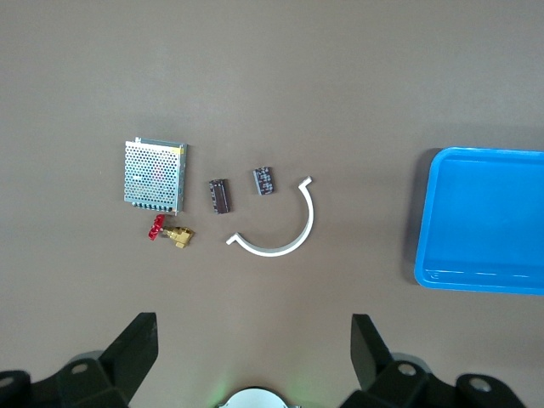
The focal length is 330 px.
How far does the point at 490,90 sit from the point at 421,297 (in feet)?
1.321

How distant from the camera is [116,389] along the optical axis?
88 mm

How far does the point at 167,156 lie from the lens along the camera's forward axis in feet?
1.895

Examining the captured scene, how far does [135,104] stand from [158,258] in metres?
0.300

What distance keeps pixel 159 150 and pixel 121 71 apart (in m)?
0.159

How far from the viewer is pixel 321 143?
59.8 cm

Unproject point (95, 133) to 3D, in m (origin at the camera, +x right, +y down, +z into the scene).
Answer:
(-0.334, -0.139, 0.611)

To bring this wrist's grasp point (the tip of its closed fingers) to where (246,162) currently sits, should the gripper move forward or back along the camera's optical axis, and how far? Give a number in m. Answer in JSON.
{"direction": "forward", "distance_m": 0.447}

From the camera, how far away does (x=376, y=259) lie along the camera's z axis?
0.643 m

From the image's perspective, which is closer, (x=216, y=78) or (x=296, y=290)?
(x=216, y=78)

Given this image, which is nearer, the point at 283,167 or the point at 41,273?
the point at 283,167

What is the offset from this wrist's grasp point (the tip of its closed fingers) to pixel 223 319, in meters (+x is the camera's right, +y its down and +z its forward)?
(-0.097, 0.171, 0.523)

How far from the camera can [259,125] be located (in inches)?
23.44

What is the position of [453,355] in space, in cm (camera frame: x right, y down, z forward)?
(37.5, 31.0, 68.4)

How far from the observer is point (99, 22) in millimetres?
568

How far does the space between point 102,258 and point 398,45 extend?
68.7 cm

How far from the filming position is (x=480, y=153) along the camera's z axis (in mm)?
562

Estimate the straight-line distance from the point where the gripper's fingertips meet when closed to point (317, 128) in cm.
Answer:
48.2

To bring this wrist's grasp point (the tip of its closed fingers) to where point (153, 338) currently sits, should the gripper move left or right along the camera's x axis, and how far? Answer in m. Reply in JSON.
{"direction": "left", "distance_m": 0.045}

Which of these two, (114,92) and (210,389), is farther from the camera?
(210,389)

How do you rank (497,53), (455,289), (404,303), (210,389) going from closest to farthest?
(497,53) < (455,289) < (404,303) < (210,389)

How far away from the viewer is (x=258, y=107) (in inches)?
23.17

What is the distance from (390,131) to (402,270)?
0.271m

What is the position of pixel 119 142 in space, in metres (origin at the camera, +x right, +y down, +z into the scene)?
(-0.291, -0.122, 0.613)

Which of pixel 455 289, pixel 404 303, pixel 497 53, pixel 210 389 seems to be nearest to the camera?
pixel 497 53

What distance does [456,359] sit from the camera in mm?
685

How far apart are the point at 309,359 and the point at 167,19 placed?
713 mm
